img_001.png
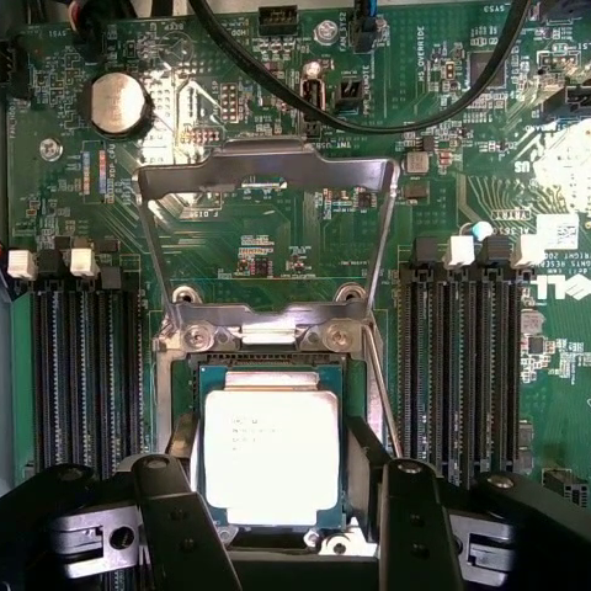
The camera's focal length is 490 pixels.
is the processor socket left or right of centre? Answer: left
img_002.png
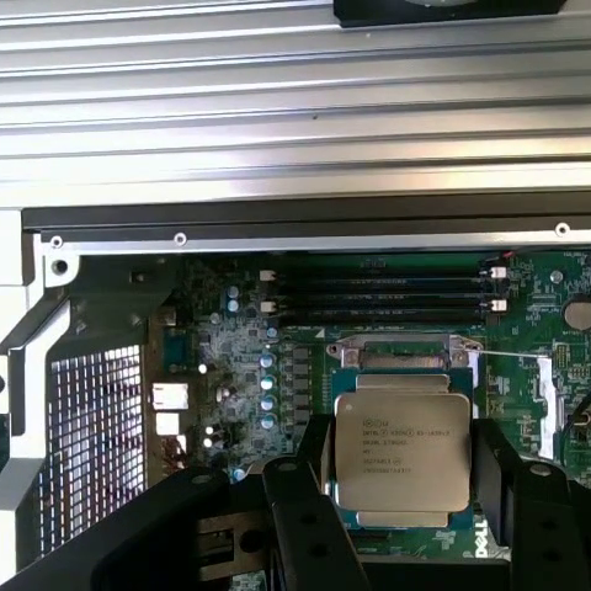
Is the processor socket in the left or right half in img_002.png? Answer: right
